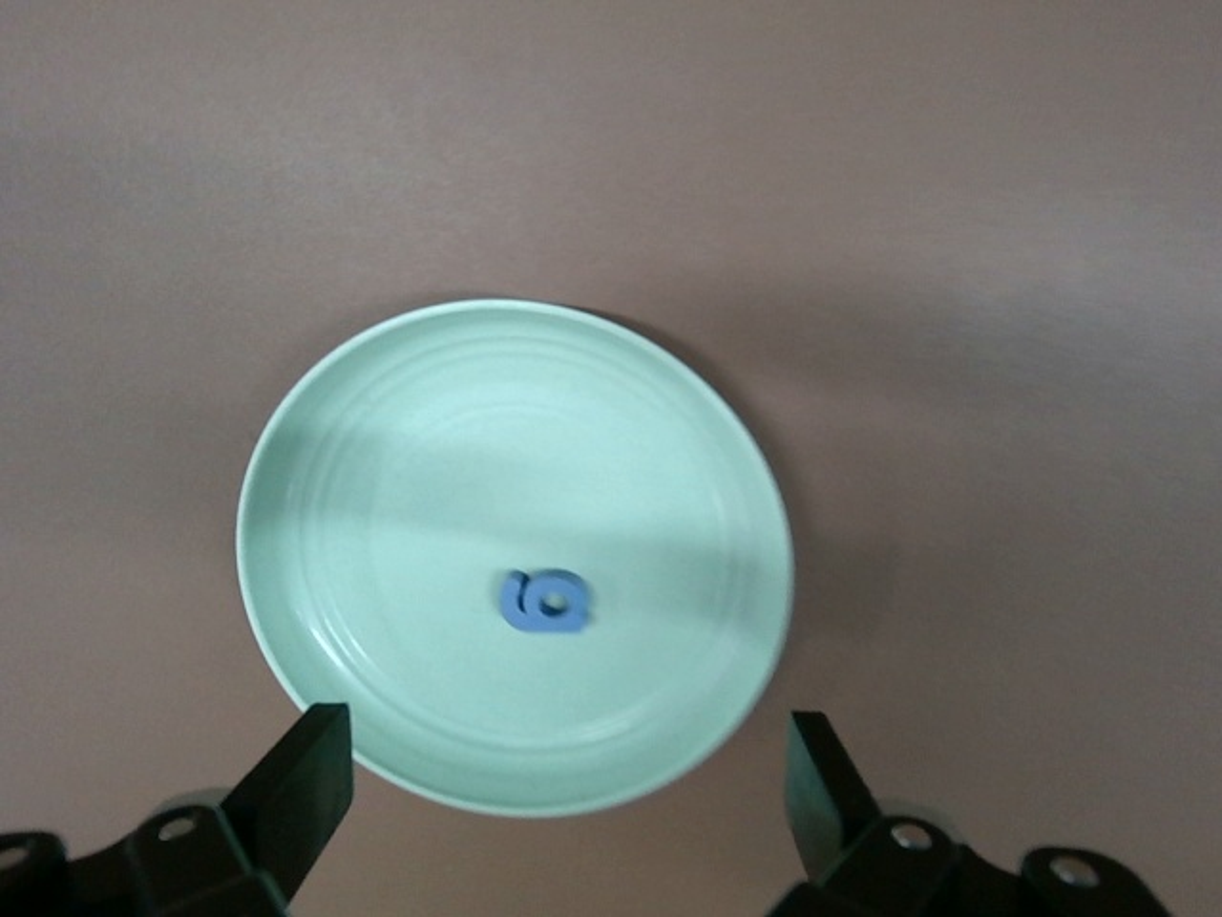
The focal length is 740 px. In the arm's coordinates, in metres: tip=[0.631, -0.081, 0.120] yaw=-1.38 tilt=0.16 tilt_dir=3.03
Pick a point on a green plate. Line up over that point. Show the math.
Green plate: pixel (482, 440)
Spot straight below the gripper: (604, 551)
Error right in the image ~ -0.044 m
Error up in the image ~ 0.044 m
Image right, in the arm's axes = (cos(yaw), sin(yaw)) = (cos(-1.38), sin(-1.38)) = (0.190, -0.982)
Image up, in the arm's axes = (-sin(yaw), cos(yaw)) = (0.982, 0.190)
Move = error right * image right + error up * image up = -0.044 * (0.190, -0.982) + 0.044 * (0.982, 0.190) = (0.035, 0.052) m
Target = tip + move = (0.631, -0.081) + (0.035, 0.052) = (0.666, -0.029) m
Length of the move = sqrt(0.035**2 + 0.052**2) = 0.063 m
Lined up before the move (within 0.02 m)? 0.063 >= 0.02, so no
